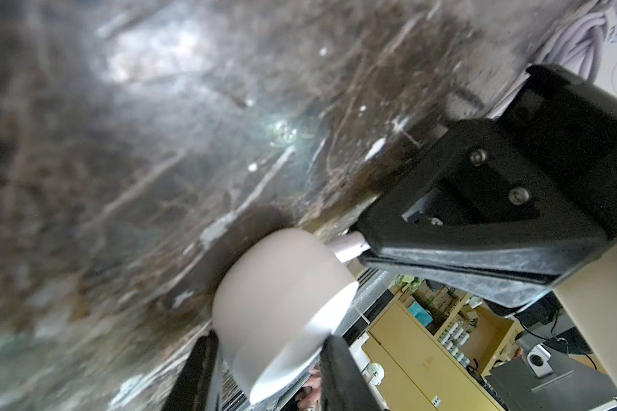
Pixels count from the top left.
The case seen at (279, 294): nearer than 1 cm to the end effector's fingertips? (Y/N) N
